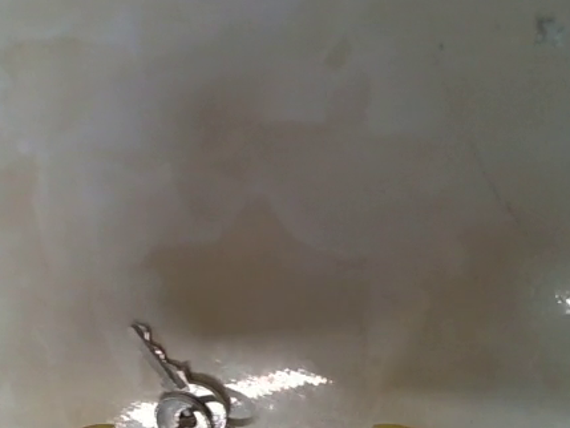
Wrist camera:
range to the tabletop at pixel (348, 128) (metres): 0.097
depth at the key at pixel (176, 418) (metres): 0.113
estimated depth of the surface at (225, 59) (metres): 0.097
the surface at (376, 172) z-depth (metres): 0.098
